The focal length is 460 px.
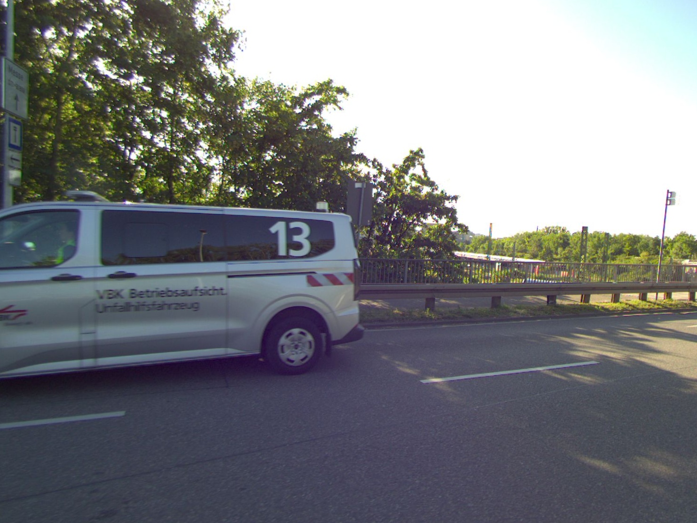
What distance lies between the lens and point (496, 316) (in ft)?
34.6

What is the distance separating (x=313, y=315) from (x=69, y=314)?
246 cm

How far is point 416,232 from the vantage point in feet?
58.3

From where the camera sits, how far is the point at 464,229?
756 inches

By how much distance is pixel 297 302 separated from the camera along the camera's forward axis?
18.5 ft

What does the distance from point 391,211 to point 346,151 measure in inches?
228

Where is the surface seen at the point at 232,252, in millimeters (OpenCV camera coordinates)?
(-1289, -95, 5366)

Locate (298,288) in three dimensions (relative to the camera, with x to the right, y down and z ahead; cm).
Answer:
(-58, 31, 556)

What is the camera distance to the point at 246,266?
5440 millimetres

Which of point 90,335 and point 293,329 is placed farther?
point 293,329

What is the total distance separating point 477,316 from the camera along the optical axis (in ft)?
33.8

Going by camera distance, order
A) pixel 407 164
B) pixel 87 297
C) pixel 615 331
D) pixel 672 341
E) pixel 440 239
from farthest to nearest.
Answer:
pixel 407 164, pixel 440 239, pixel 615 331, pixel 672 341, pixel 87 297

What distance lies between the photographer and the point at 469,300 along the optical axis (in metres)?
12.3

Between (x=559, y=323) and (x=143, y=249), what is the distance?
8252 mm

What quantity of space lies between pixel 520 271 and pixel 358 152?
6.60 m

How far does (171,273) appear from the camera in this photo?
5181 millimetres

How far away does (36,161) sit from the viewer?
11.5 meters

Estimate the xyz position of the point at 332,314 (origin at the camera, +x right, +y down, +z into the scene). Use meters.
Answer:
(-0.19, 0.63, 5.79)

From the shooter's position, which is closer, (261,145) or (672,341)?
(672,341)

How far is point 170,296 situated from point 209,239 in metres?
0.72

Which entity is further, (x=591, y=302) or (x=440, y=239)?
(x=440, y=239)

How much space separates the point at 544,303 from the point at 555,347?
4.98 metres

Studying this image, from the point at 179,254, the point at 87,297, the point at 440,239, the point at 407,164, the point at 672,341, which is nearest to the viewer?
the point at 87,297
